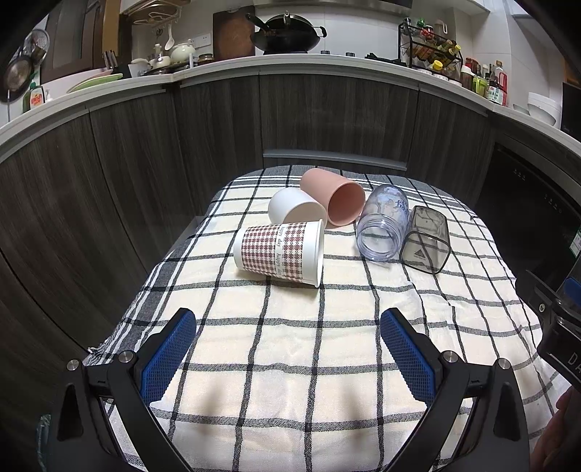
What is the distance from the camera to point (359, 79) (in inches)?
23.46

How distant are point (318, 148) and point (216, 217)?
1.969 ft

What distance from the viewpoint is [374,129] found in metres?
0.712

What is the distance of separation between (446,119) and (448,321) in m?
0.835

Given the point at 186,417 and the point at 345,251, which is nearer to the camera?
the point at 186,417

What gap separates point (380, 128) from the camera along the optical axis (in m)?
0.706

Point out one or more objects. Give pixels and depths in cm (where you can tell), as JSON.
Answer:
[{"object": "clear jar", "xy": [381, 228]}, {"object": "checked cup", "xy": [279, 253], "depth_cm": 22.3}, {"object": "white cup", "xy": [295, 211], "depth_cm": 27.0}, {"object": "cloth", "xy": [290, 363], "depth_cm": 18.1}, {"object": "counter", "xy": [290, 61], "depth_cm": 57.5}]

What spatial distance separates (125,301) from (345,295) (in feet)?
2.500

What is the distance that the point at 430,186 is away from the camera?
1.599 ft

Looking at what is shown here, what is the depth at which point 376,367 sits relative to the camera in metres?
0.173

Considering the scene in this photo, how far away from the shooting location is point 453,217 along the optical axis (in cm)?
37.6

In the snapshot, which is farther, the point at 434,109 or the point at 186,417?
the point at 434,109

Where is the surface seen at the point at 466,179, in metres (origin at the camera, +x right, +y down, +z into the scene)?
(0.804, -0.303, 0.731)

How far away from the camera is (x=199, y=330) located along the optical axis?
0.205 m

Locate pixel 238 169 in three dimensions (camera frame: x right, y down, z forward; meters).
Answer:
(-0.215, -0.335, 0.908)

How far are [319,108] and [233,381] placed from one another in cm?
83.6

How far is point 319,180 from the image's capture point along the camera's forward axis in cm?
34.1

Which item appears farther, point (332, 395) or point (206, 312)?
point (206, 312)
